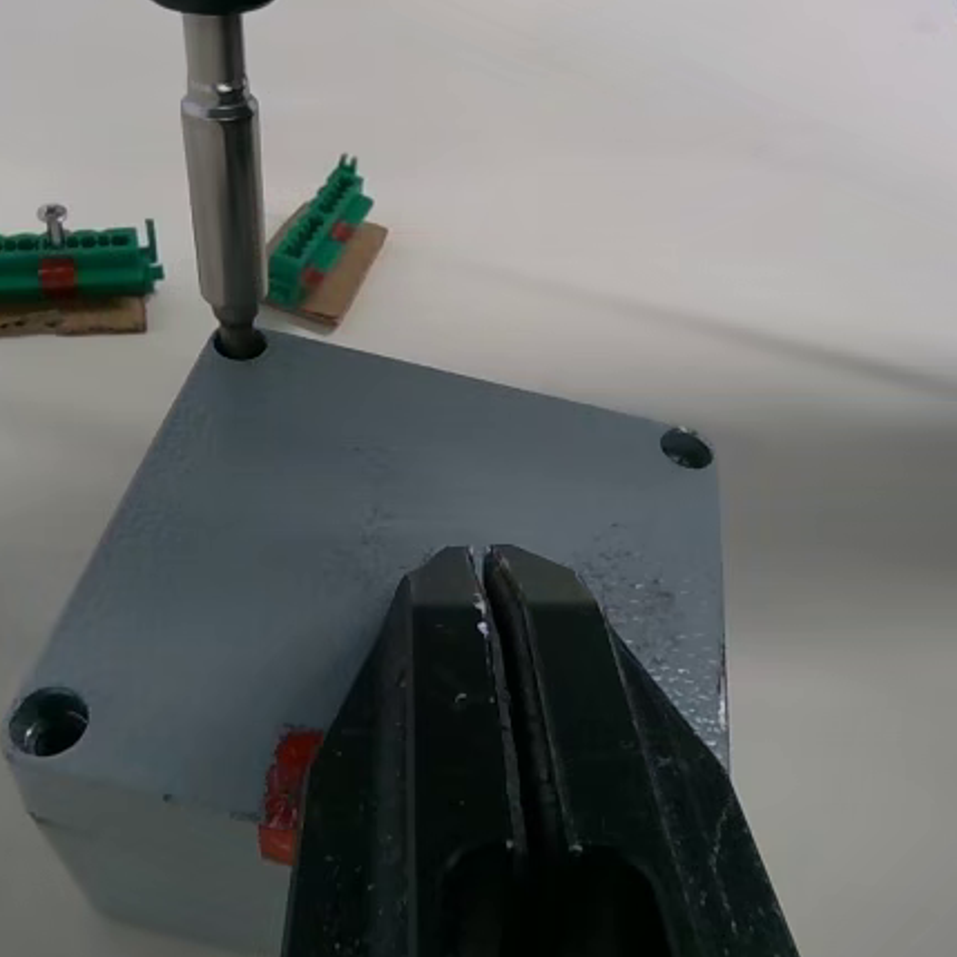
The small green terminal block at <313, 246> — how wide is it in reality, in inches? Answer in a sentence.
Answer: The breadth of the small green terminal block at <313, 246> is about 0.5 in.
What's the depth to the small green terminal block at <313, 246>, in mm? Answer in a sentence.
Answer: The small green terminal block at <313, 246> is at a depth of 200 mm.
